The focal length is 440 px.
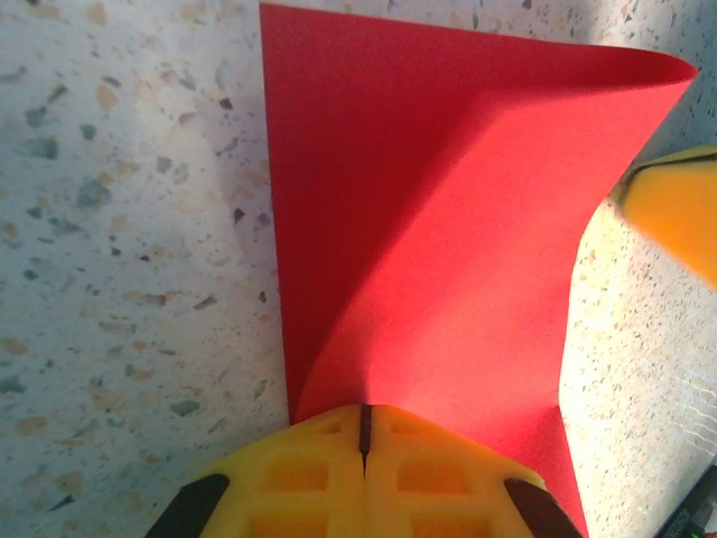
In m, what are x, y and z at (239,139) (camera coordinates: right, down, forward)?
(-0.017, -0.018, 0.062)

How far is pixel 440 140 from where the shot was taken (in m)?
0.083

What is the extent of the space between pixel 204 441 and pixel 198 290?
0.088 ft

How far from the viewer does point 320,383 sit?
0.084 m

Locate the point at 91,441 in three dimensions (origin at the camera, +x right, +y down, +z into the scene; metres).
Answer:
(-0.038, 0.025, 0.062)

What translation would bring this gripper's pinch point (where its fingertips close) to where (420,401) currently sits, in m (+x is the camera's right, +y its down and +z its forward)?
(0.014, -0.002, 0.011)

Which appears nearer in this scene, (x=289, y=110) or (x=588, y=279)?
(x=289, y=110)

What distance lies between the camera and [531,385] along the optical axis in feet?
0.445

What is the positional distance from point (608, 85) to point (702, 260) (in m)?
0.050

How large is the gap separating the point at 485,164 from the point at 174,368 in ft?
0.230

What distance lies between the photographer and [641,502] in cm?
27.4

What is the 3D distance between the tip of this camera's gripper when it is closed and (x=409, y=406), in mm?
14

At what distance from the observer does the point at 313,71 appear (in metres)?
0.065

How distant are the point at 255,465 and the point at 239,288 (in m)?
0.027

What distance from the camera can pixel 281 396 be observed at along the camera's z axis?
79 mm

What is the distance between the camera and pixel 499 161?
0.093m

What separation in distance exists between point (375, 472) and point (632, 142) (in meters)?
0.110

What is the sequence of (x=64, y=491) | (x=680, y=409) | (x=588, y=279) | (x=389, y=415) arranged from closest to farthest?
(x=64, y=491)
(x=389, y=415)
(x=588, y=279)
(x=680, y=409)

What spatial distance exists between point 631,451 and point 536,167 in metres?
0.202

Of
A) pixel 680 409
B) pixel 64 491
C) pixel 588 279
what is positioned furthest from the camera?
pixel 680 409

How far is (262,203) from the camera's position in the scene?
6.7cm

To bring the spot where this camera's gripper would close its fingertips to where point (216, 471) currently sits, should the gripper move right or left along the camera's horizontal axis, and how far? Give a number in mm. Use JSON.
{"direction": "left", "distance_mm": 22}

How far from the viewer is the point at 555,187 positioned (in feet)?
0.351

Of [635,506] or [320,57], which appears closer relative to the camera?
[320,57]

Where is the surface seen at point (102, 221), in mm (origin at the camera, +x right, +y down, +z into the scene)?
(-32, -6, 55)

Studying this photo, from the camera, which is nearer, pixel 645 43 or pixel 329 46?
pixel 329 46

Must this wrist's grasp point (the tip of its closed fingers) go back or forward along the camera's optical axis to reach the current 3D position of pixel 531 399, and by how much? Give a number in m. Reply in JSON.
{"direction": "forward", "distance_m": 0.045}
